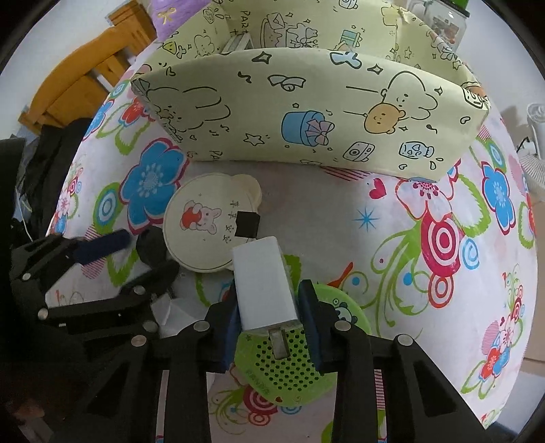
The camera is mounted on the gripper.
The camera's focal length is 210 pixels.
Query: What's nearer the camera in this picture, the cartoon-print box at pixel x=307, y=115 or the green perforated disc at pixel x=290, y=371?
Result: The cartoon-print box, I think.
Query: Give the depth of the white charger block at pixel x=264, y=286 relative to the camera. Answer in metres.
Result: It's about 0.09 metres away.
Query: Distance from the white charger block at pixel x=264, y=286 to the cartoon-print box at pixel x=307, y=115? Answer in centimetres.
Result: Estimated: 9 centimetres.
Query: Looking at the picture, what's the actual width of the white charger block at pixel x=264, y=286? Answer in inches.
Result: The white charger block at pixel x=264, y=286: about 1 inch.
